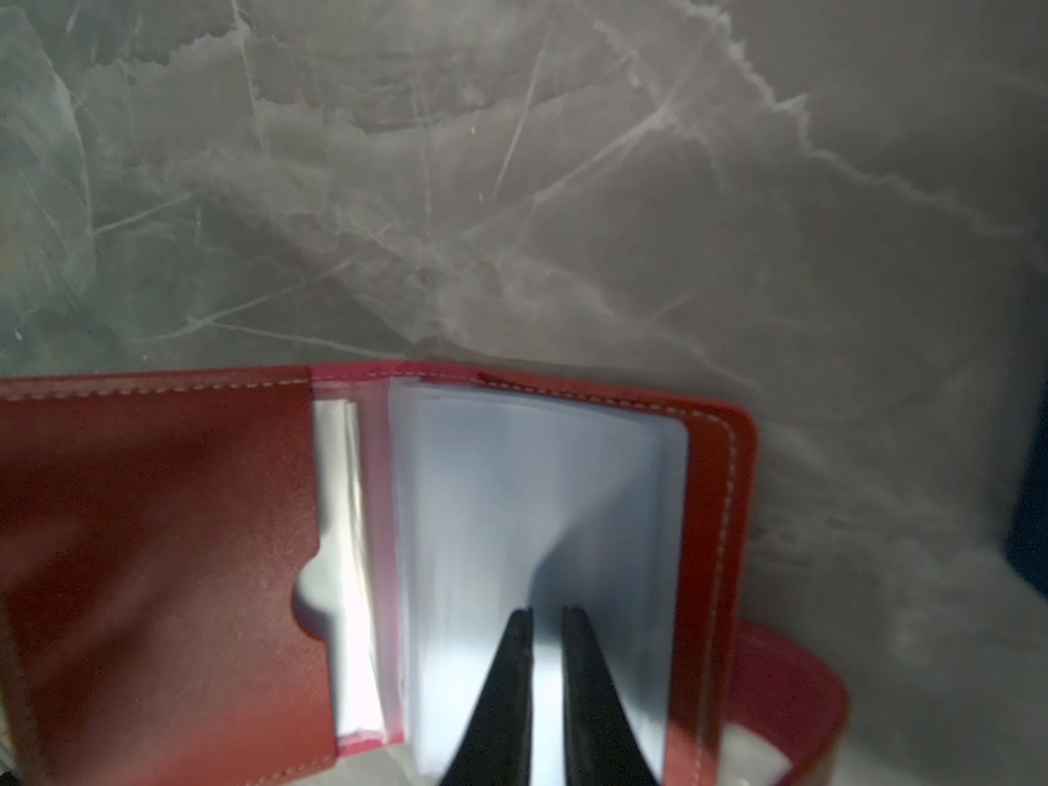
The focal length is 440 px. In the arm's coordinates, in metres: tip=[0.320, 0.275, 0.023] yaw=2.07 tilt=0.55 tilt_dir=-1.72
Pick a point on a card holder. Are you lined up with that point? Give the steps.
Card holder: at (147, 544)
Spot straight below the gripper: (549, 616)
Error right in the image ≈ -0.076 m
Error up in the image ≈ 0.017 m
Image right, in the arm's axes = (cos(yaw), sin(yaw)) = (cos(2.07), sin(2.07)) = (-0.479, 0.878)
Image up, in the arm's axes = (-sin(yaw), cos(yaw)) = (-0.878, -0.479)
Move = error right · image right + error up · image up = -0.076 · (-0.479, 0.878) + 0.017 · (-0.878, -0.479) = (0.021, -0.075) m
New position = tip + move = (0.320, 0.275) + (0.021, -0.075) = (0.341, 0.200) m
Distance to move = √(0.021² + (-0.075)²) = 0.078 m
Lined up (within 0.02 m)? 0.078 ≥ 0.02, so no
